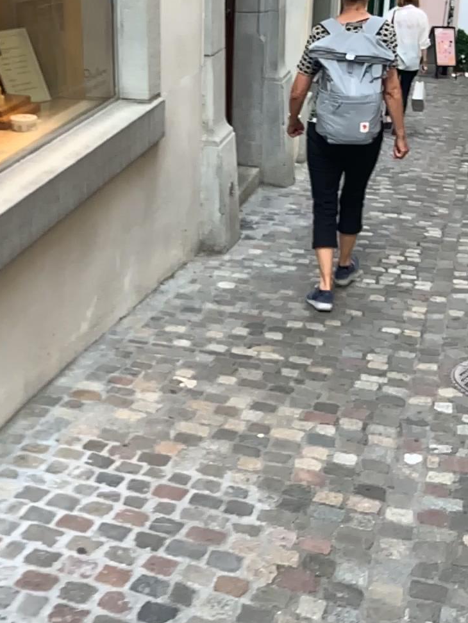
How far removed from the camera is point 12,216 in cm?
321

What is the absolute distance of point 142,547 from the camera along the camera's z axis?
2768 millimetres

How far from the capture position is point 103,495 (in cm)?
303

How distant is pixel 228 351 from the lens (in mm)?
4301

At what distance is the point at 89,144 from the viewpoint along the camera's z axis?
3934mm

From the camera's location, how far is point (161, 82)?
4.85 meters

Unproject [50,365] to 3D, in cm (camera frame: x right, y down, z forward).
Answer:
(-68, 20, 376)

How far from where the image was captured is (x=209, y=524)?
9.60 feet

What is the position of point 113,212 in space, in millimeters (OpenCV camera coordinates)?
(-510, -422, 4334)

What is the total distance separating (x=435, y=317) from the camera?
16.0 feet

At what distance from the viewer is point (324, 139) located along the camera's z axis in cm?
474

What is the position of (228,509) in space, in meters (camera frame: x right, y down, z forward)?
(-0.02, 0.58, 3.02)
